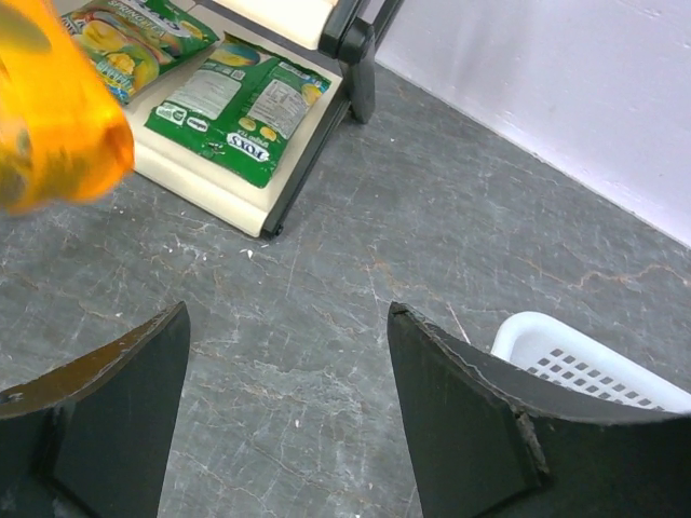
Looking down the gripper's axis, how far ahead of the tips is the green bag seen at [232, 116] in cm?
31.9cm
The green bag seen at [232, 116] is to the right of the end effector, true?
nope
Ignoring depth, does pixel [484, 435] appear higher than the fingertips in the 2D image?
nope
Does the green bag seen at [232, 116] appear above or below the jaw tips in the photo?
above
